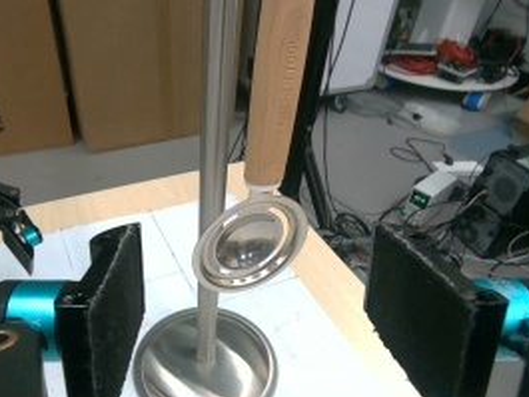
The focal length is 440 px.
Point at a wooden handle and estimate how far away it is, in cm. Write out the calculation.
Position in the image: (268, 158)
Endpoints: (252, 89), (298, 95)
Apparent size = √((298 − 252)² + (95 − 89)²) = 46 px
Actual size ≈ 2.0 cm
Distance from the camera = focal length × actual size / apparent size = 440 × 2.0 / 46 = 19.1 cm
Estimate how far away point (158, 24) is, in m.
1.742
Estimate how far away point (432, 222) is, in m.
1.648
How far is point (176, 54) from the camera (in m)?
1.854
